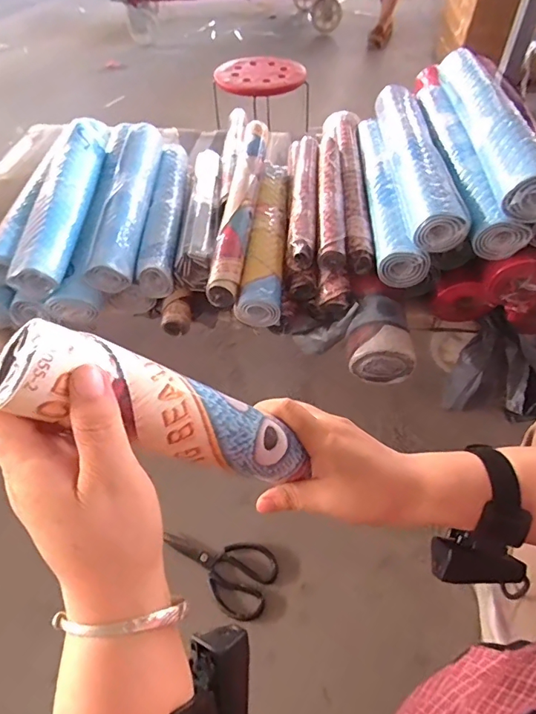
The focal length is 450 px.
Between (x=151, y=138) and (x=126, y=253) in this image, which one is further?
(x=151, y=138)

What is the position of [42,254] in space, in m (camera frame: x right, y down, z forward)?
(-0.345, -0.158, 0.696)

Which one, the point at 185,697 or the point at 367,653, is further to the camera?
the point at 367,653

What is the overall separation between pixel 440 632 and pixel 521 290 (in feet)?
1.822

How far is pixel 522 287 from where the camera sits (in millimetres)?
659

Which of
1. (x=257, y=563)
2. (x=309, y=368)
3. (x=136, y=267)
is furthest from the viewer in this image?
(x=309, y=368)

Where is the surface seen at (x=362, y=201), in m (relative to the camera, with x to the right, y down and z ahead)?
(0.175, -0.288, 0.811)

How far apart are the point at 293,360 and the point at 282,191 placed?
36.7cm

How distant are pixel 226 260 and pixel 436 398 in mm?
566

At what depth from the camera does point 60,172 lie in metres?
0.813

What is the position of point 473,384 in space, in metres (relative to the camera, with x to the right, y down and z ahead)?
(0.373, 0.049, 0.815)

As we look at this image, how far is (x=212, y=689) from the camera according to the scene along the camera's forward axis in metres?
0.276

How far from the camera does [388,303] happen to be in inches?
27.62

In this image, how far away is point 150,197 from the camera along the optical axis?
844 millimetres

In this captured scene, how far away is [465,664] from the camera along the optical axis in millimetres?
434

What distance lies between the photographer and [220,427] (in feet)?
1.007

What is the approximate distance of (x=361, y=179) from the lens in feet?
2.786

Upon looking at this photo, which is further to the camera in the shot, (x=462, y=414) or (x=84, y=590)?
(x=462, y=414)

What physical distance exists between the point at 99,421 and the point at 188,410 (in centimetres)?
6.7

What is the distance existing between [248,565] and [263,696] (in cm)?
18.1

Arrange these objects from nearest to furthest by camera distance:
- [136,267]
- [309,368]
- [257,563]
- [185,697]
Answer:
1. [185,697]
2. [136,267]
3. [257,563]
4. [309,368]

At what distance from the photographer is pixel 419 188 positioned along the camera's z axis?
0.656 m

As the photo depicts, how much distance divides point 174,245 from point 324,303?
0.933 feet
